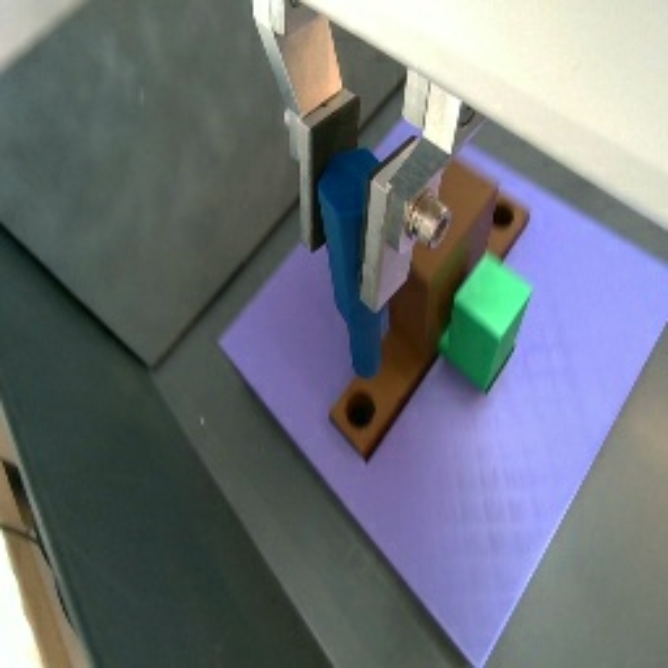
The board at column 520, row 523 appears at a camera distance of 8.9 inches.
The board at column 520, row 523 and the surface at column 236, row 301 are 10.8 inches apart.
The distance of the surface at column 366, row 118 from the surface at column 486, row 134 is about 4.9 inches.
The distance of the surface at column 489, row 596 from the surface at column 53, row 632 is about 12.1 inches.
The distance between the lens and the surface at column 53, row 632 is 11.8 inches.
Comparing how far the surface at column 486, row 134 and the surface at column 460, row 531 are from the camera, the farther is the surface at column 486, row 134.
